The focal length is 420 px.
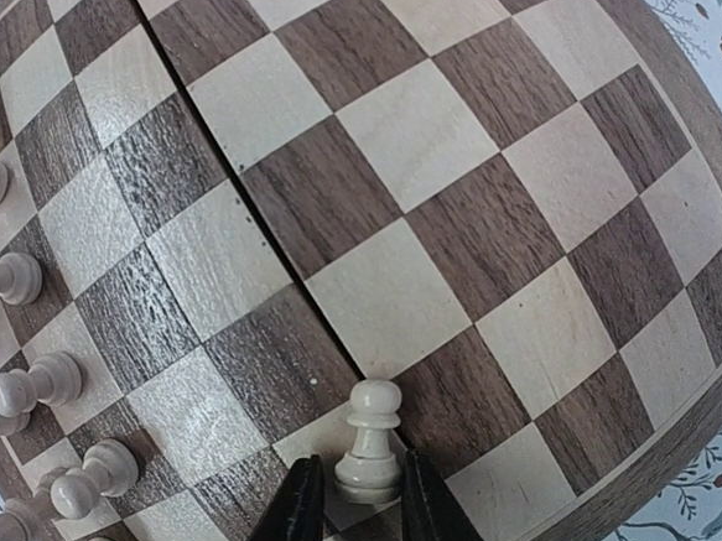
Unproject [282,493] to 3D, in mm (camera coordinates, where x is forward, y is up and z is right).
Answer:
(75, -44, -15)

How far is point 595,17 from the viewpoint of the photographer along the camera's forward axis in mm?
99

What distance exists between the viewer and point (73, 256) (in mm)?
100

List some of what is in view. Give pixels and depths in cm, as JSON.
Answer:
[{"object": "board", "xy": [452, 124], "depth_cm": 9.8}]

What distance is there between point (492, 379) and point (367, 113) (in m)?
0.072

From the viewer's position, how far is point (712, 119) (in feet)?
0.321

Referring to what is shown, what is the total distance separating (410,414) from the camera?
9.7cm

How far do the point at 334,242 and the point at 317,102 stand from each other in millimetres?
35

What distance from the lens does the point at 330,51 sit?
0.325ft

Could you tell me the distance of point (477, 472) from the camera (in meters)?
0.096

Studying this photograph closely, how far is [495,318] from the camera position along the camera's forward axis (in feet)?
0.319

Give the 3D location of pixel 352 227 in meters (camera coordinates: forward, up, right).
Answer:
(0.098, 0.010, -0.002)

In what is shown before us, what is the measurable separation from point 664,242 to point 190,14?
150mm

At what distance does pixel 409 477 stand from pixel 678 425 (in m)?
0.086

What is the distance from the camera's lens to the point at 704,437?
0.096 metres
